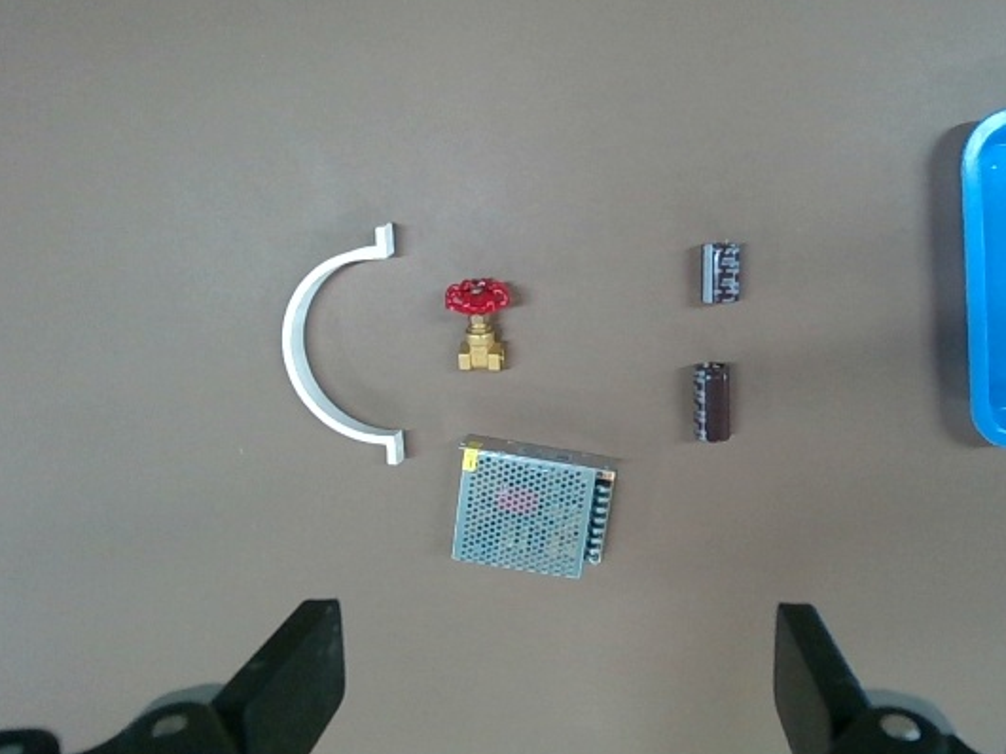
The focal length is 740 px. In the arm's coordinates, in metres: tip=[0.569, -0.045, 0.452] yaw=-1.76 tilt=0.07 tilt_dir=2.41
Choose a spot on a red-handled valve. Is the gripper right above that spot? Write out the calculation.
Red-handled valve: pixel (480, 323)
Going straight down, the gripper lands at: (611, 361)
Gap right in the picture ≈ -0.105 m
Gap up in the picture ≈ 0.036 m
Picture right, in the arm's axes = (cos(yaw), sin(yaw)) = (cos(-1.76), sin(-1.76)) = (-0.188, -0.982)
Picture up, in the arm's axes = (-sin(yaw), cos(yaw)) = (0.982, -0.188)
Move = gap right * picture right + gap up * picture up = -0.105 * (-0.188, -0.982) + 0.036 * (0.982, -0.188) = (0.055, 0.096) m
Goal = tip + move = (0.569, -0.045) + (0.055, 0.096) = (0.624, 0.051) m
Length of the move = sqrt(0.055^2 + 0.096^2) = 0.111 m
Lined up (within 0.02 m)? 0.111 >= 0.02, so no
